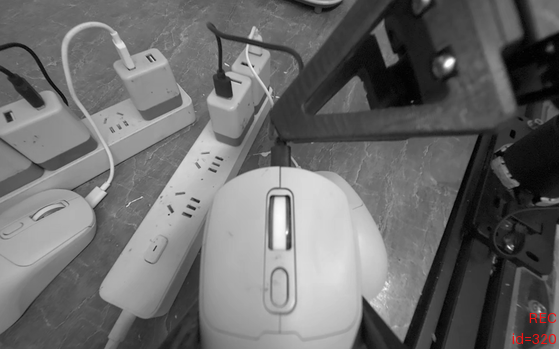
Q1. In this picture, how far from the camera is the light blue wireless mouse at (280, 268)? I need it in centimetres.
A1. 7.2

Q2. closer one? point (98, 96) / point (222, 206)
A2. point (222, 206)

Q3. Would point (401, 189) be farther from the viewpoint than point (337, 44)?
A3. yes

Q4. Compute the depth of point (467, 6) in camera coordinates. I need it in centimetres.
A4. 6.7

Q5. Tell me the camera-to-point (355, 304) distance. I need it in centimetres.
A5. 7.3

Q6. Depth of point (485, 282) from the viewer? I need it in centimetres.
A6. 19.7

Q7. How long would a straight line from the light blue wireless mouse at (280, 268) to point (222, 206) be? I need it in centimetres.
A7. 3.1

